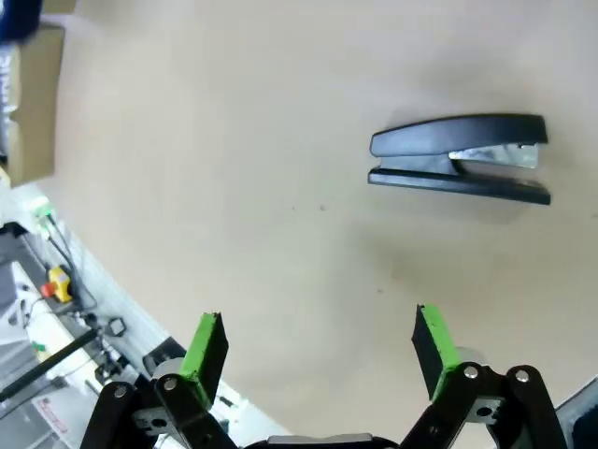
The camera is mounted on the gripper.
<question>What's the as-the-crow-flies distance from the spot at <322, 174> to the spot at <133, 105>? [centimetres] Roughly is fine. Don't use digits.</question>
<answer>Twenty-three centimetres</answer>
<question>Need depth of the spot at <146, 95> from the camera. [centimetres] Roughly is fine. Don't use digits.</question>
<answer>Thirty-one centimetres</answer>
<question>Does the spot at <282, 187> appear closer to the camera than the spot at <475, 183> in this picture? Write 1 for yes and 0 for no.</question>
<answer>0</answer>
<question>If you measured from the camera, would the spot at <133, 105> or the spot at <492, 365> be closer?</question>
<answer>The spot at <492, 365></answer>
